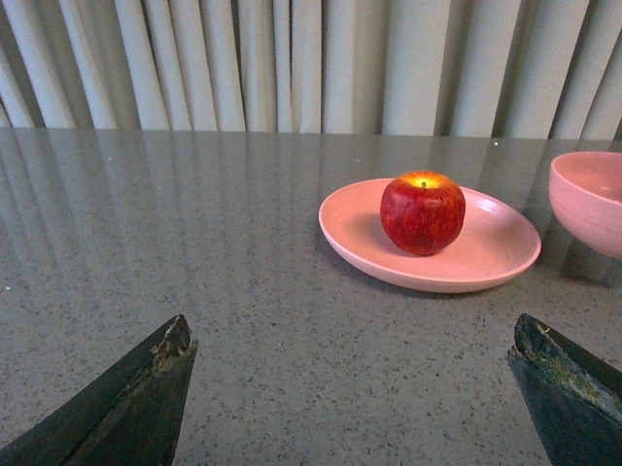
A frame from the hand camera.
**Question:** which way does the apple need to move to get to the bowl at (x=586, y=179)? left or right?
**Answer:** Right

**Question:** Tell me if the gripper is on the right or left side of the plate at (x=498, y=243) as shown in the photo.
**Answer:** Left

